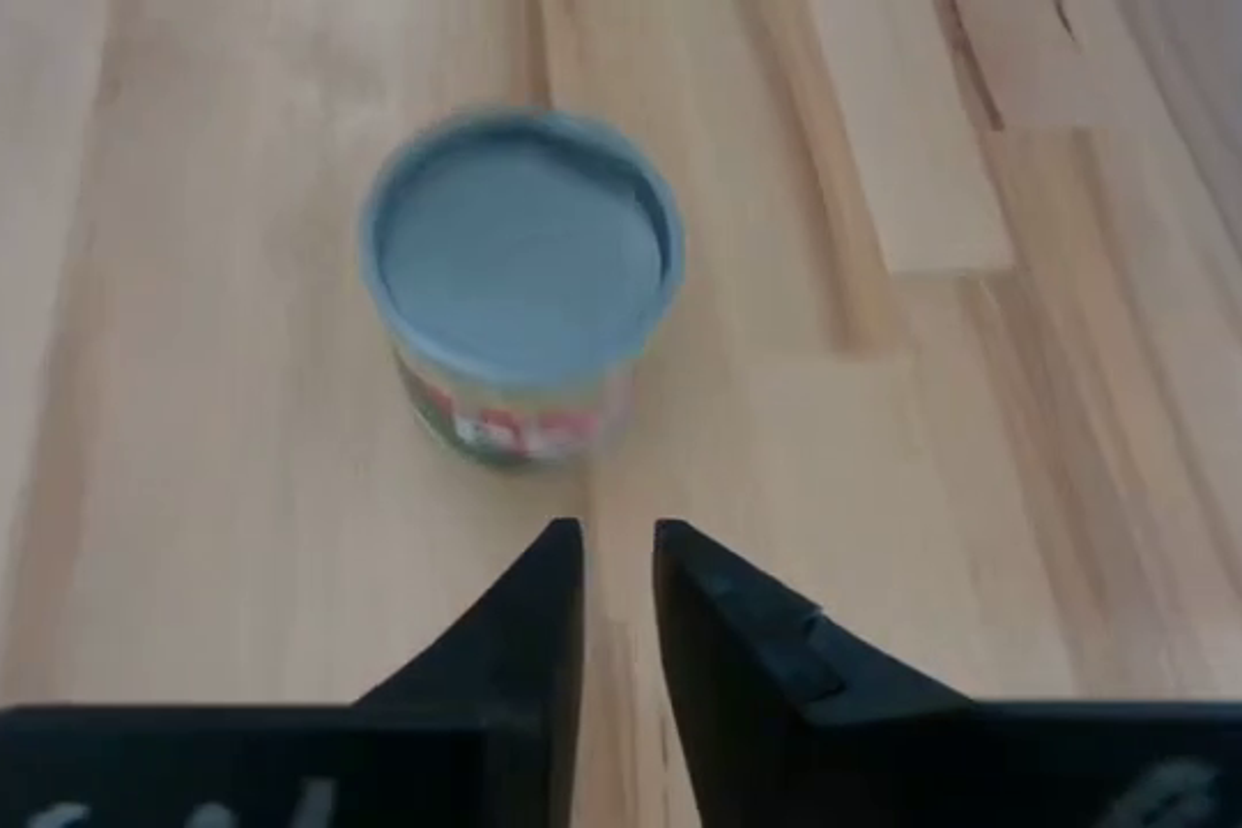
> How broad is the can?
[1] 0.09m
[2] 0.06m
2
